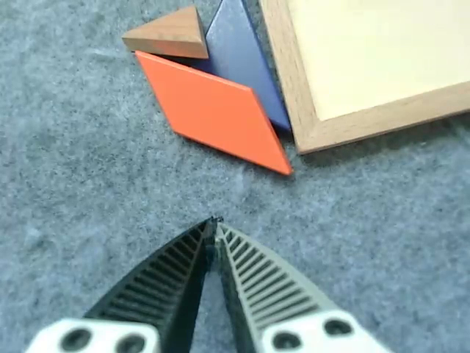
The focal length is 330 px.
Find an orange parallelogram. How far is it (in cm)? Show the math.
Location: (217, 112)
Edge pixels: (202, 143), (225, 79)
Size in the image = sqrt((225 - 202)^2 + (143 - 79)^2) = 68 px
True size ≈ 2.4 cm
Depth = focal length * true size / size in the image = 330 * 2.4 / 68 = 11.6 cm
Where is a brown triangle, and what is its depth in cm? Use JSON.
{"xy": [175, 34], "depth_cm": 12.1}
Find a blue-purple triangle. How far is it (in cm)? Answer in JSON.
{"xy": [237, 60], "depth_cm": 12.6}
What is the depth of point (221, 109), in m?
0.118
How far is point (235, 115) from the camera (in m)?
0.117
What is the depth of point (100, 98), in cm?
14.1
